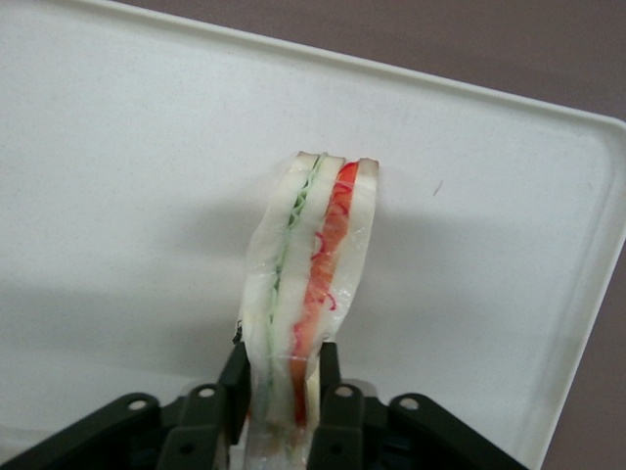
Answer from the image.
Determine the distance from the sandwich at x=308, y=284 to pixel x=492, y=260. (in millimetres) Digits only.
138
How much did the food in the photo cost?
I can't tell its price from the photo.
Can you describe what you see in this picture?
A black two-fingered gripper is at a wrapped sandwich with green and red fillings, over a white tray on a brownish surface.
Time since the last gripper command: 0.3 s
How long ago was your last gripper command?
My last gripper command was 0.3 seconds ago.
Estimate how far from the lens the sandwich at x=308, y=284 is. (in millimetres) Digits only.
151
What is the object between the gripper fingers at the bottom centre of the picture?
A wrapped sandwich
